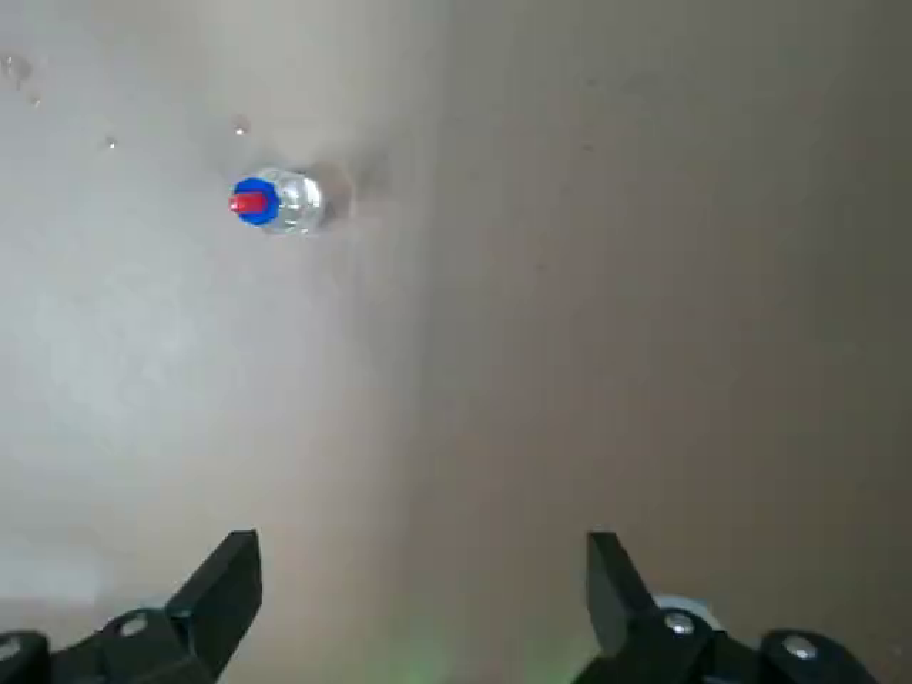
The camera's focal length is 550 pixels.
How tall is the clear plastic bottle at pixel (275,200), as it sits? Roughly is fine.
approx. 113 mm
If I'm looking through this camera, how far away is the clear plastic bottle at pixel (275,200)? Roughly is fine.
approx. 419 mm
